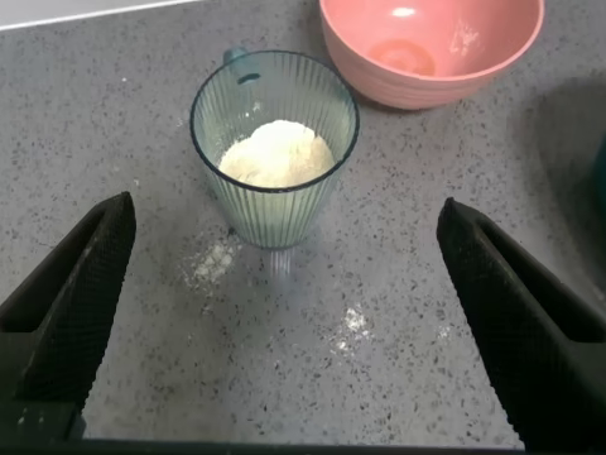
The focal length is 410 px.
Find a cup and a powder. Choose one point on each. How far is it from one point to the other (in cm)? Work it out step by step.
Cup: at (270, 86), depth: about 23.9 cm
Powder: at (280, 157), depth: about 25.7 cm
Difference across the image: about 3.9 cm
Depth difference = 25.7 - 23.9 = 1.8 cm
Distance = sqrt(difference across the image^2 + depth difference^2) = sqrt(3.9^2 + 1.8^2) = 4.3 cm
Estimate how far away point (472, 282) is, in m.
0.102
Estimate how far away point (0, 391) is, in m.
0.063
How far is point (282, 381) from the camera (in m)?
0.258
